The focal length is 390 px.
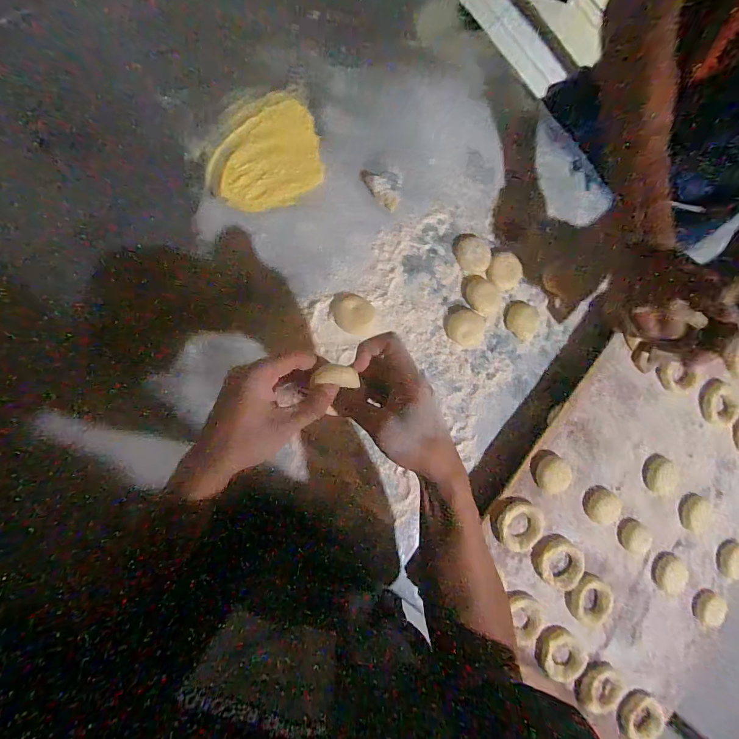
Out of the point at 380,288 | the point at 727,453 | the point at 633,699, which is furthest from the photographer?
the point at 727,453

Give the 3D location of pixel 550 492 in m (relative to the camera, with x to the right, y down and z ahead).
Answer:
(0.243, 0.166, 0.526)

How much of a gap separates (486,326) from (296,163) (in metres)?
0.33

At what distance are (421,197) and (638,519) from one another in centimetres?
54.9

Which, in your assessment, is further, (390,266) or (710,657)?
(710,657)

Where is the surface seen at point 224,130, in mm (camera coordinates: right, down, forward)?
(-168, -277, 455)

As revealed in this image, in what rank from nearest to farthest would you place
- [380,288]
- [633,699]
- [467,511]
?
[467,511]
[380,288]
[633,699]

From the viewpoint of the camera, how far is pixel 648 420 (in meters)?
0.57

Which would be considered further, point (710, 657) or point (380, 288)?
point (710, 657)

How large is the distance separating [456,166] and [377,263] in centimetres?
18.0

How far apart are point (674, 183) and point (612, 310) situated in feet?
0.54

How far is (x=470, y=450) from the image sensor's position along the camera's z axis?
53.7 centimetres

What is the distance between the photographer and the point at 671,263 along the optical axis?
1.614 feet

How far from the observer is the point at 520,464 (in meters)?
0.54

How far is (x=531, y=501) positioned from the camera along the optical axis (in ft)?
1.70

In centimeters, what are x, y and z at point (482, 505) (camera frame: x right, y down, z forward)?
(14.9, 17.8, 51.5)

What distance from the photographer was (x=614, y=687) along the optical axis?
543 millimetres

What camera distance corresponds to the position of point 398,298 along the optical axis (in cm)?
51.2

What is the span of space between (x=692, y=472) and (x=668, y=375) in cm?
16.0

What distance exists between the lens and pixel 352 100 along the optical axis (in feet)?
1.64

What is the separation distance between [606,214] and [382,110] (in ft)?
1.09

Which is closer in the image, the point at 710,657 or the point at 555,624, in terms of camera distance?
the point at 555,624

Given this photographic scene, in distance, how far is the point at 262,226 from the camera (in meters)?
0.47
